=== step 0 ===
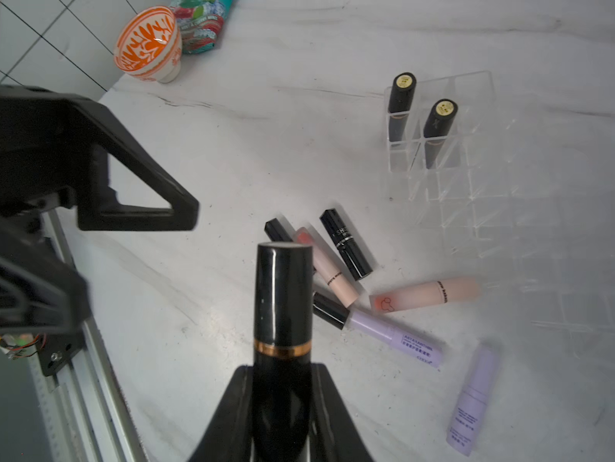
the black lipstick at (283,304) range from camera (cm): 8.0
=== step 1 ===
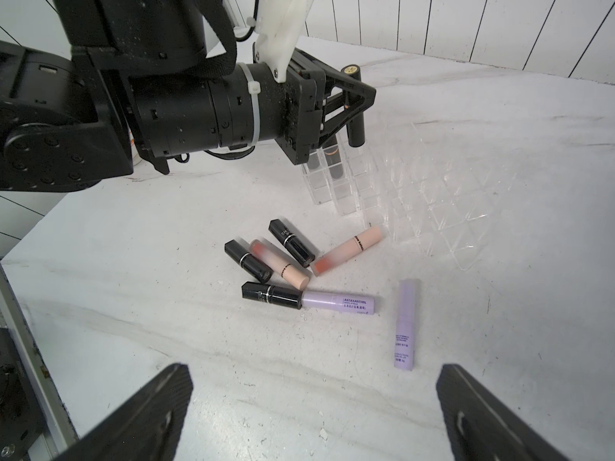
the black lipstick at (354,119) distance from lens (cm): 23.8
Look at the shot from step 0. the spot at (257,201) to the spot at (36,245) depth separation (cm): 26.2
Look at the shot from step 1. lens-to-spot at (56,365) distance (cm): 36.3
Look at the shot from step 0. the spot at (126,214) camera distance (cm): 11.7
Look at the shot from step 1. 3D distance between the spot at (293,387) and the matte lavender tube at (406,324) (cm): 13.3
